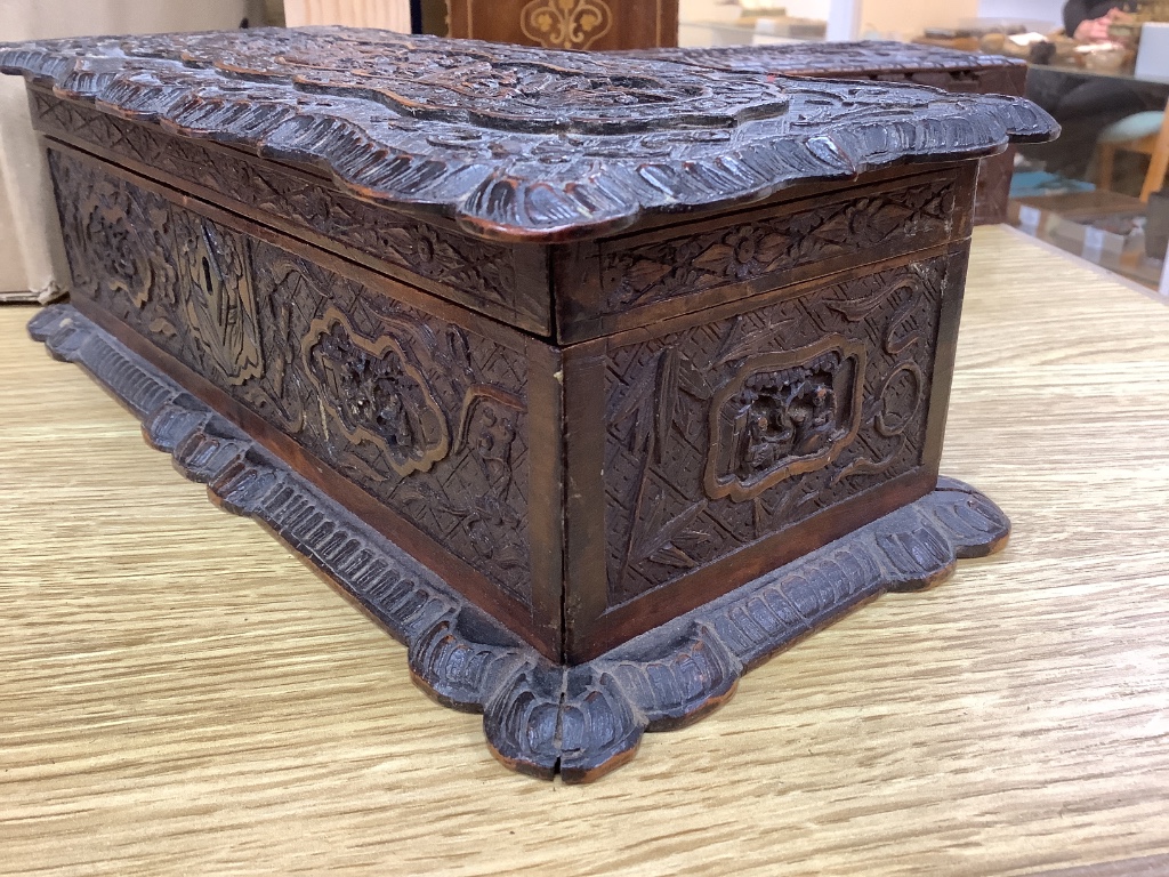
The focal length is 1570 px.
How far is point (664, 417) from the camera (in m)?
0.601
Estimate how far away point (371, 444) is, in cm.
68.2
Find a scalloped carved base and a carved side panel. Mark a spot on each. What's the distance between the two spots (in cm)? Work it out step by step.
Scalloped carved base: pixel (485, 649), depth ≈ 62.2 cm
Carved side panel: pixel (311, 209), depth ≈ 66.1 cm
Difference in the image plane ≈ 19.5 cm
Depth difference = 66.1 - 62.2 = 3.9 cm
Distance = √(difference in the image plane² + depth difference²) = √(19.5² + 3.9²) = 19.9 cm
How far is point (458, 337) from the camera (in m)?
0.605
